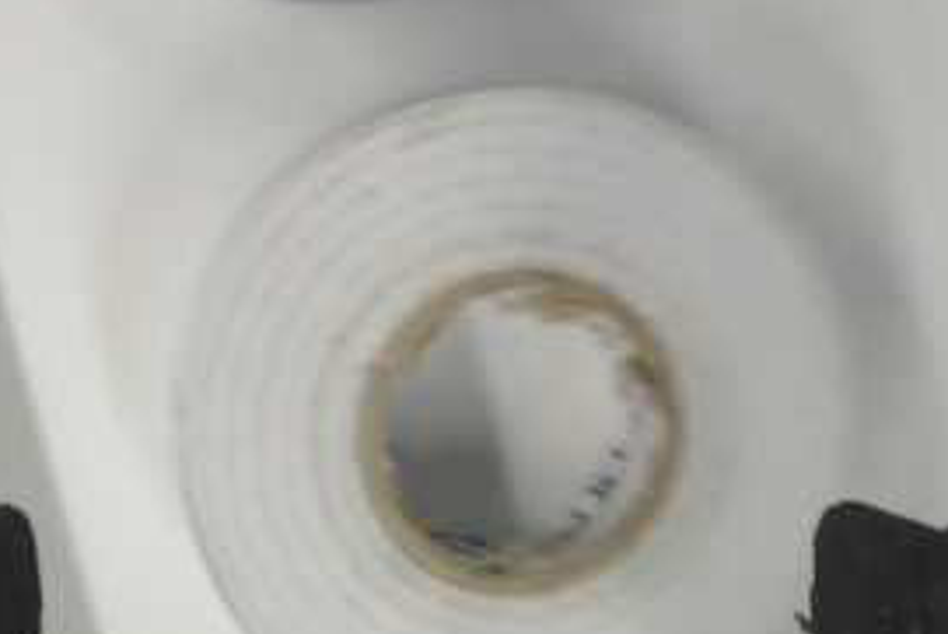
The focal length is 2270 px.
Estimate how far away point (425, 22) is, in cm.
25.4
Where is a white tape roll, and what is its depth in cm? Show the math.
Position in the image: (512, 411)
Edge pixels: (182, 471), (843, 371)
Size in pixels = sqrt((843 - 182)**2 + (471 - 371)**2) = 669 px
Physical size ~ 7.3 cm
Depth = focal length * physical size / size in pixels = 2270 * 7.3 / 669 = 24.8 cm
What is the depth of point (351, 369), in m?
0.242
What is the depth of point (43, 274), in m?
0.253
